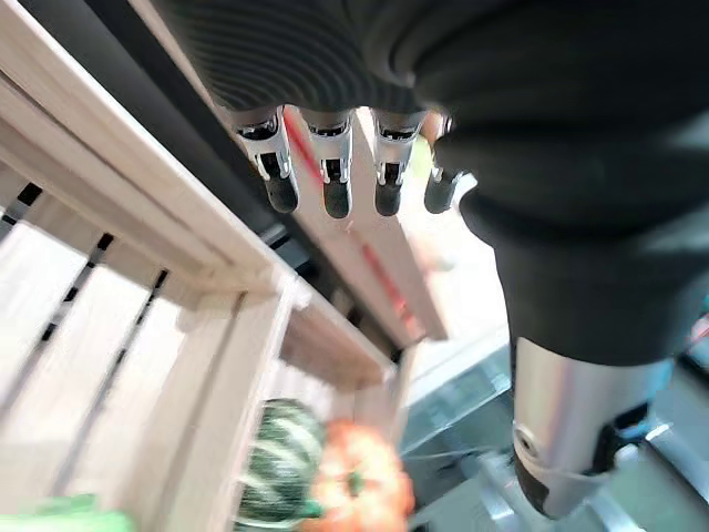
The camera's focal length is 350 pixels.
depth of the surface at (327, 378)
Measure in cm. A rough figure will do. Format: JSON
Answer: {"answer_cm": 76}
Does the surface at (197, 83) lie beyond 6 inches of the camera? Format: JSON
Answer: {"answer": true}
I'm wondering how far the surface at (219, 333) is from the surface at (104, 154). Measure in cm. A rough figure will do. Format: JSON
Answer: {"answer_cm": 21}
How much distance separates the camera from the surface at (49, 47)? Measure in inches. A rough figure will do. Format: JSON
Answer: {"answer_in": 8}
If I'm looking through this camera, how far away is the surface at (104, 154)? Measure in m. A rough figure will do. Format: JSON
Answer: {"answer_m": 0.30}
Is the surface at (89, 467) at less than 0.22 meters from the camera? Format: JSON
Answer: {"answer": false}
